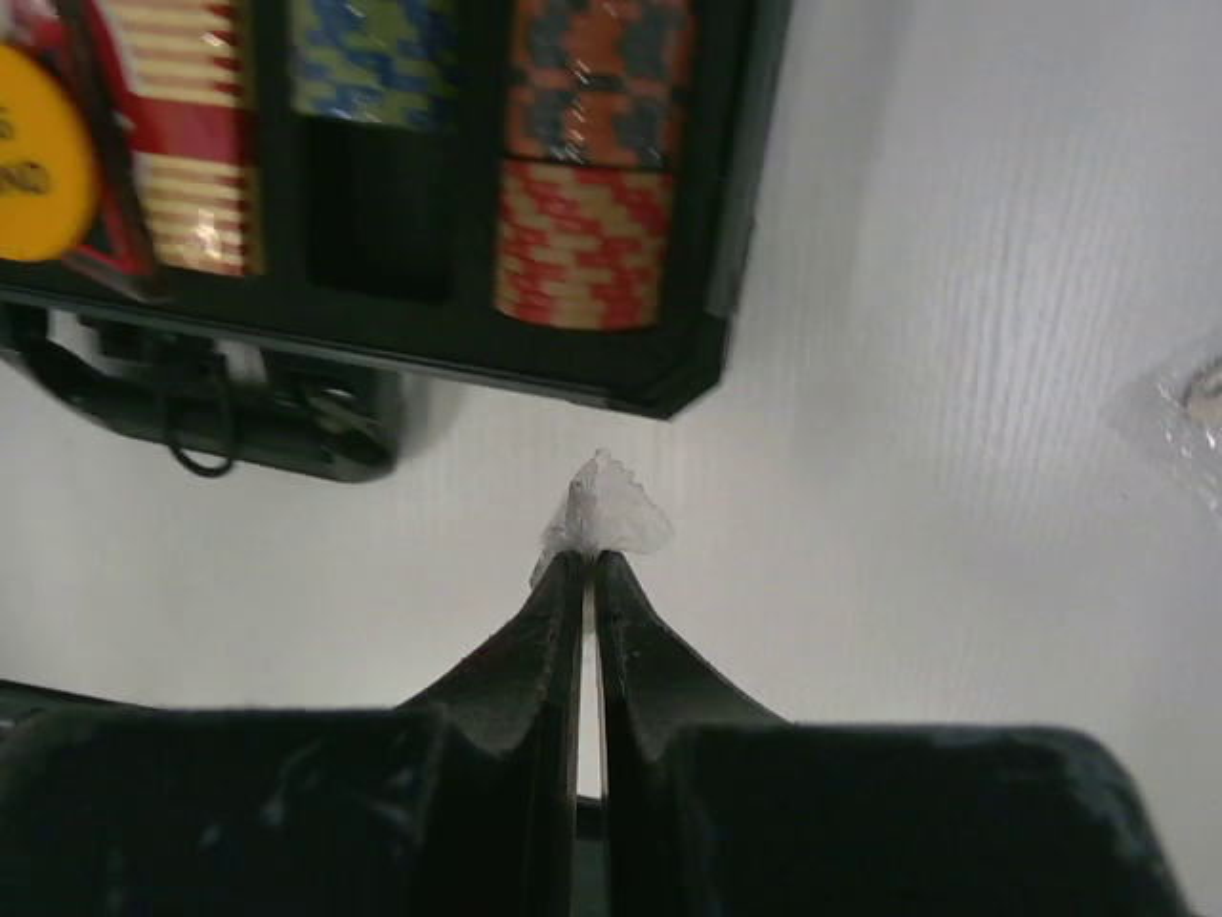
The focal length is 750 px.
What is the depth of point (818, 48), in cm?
19.3
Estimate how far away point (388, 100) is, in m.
0.158
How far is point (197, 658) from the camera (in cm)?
31.8
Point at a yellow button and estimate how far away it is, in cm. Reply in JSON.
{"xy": [48, 163], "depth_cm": 17.1}
